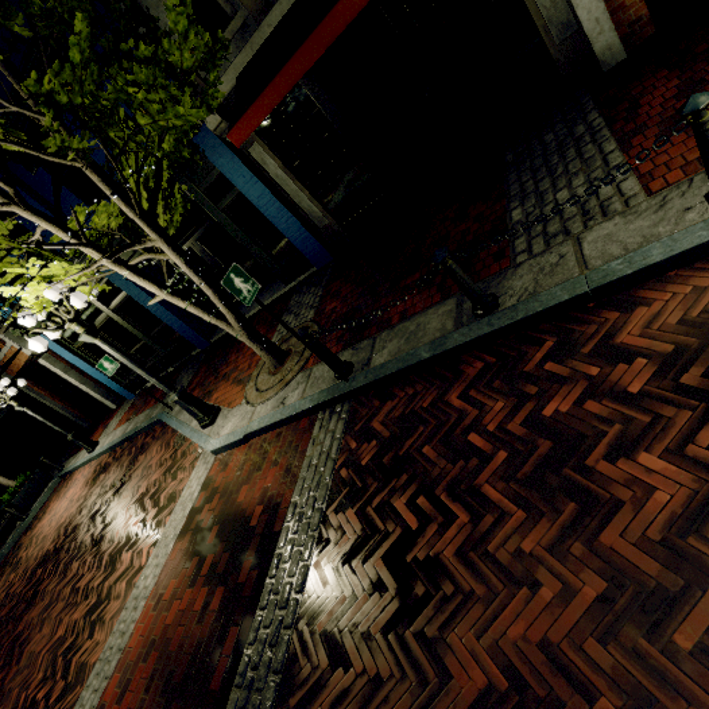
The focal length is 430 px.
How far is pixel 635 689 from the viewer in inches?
82.2

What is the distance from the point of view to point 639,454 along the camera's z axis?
274 cm

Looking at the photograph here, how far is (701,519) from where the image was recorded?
233cm

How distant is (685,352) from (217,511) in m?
5.50

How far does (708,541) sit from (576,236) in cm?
291

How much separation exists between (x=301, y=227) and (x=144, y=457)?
6439 millimetres

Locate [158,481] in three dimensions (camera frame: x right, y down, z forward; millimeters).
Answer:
(-3845, 2494, 8299)

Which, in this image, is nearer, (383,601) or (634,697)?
(634,697)

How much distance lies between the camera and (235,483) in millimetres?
6082

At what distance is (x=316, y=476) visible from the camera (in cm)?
487

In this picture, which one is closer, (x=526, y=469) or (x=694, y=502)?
(x=694, y=502)

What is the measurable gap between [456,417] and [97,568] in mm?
7371

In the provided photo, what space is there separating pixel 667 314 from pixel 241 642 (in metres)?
4.52

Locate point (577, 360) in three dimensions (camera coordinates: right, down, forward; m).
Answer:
(1.77, 0.05, 3.50)

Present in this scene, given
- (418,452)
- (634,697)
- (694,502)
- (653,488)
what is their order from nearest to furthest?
(634,697), (694,502), (653,488), (418,452)

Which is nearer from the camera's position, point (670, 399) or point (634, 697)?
point (634, 697)

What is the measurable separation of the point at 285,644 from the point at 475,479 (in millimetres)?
2131

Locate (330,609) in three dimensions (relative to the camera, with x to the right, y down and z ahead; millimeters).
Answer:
(-203, 2104, 3559)

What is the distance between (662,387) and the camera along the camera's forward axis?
9.55 ft

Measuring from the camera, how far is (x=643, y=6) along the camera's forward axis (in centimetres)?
575

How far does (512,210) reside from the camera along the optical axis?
212 inches

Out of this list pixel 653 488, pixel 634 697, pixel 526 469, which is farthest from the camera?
pixel 526 469

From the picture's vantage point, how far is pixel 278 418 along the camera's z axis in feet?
20.1
